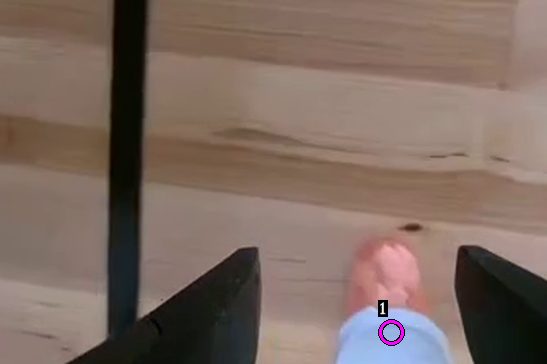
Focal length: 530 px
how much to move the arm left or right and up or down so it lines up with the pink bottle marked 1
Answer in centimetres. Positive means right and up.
[+0.6, -1.6]
